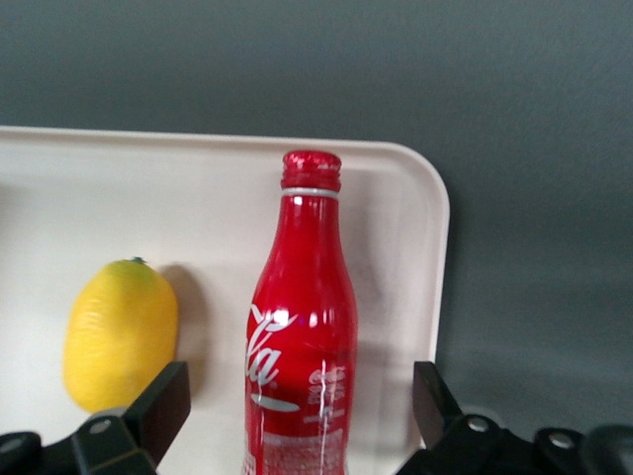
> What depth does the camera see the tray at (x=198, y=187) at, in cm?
The camera is 23.0 cm from the tray at (x=198, y=187).
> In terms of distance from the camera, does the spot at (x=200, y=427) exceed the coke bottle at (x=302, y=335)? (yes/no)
yes
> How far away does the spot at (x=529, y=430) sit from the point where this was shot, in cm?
Looks like 19.2 cm.
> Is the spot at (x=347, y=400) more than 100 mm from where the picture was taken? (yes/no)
yes
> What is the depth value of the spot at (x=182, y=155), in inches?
Around 9.2 in.
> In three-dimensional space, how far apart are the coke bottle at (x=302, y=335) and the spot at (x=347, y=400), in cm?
It's about 3.7 cm.
